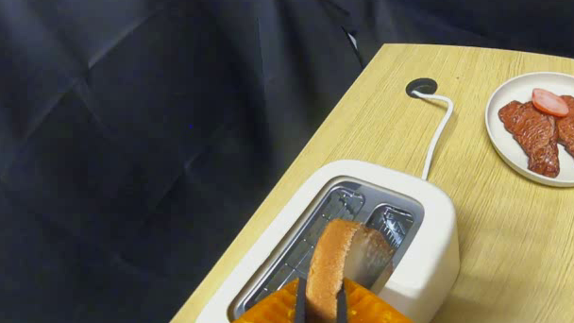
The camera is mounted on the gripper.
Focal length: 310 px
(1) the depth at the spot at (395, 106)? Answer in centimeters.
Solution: 49.4 centimeters
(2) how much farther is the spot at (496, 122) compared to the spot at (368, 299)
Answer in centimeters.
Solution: 23.2 centimeters
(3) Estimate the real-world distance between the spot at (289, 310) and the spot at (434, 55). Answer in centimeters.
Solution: 59.6 centimeters
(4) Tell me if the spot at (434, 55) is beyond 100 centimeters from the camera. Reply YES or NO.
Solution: NO
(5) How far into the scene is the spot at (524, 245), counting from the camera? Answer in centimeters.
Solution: 24.7 centimeters
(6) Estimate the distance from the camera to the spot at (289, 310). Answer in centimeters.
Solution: 11.2 centimeters
